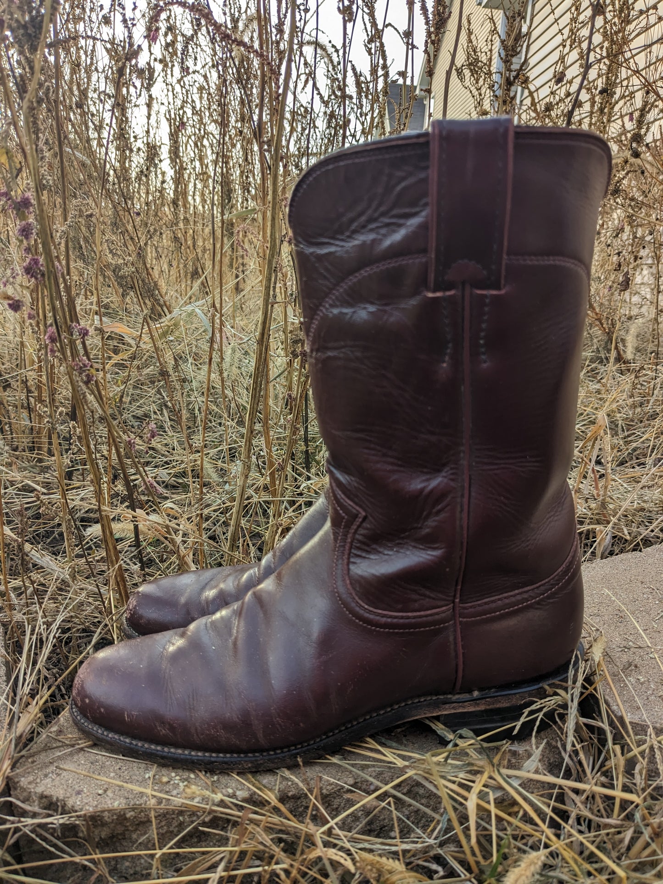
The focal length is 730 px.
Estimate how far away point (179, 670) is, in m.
0.43
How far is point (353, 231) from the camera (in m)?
0.35
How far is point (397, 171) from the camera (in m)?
0.34
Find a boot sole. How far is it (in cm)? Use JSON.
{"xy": [440, 708], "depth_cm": 43.7}
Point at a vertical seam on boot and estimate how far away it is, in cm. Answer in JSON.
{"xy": [464, 477], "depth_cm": 38.9}
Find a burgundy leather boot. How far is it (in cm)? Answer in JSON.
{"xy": [407, 463], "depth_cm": 39.0}
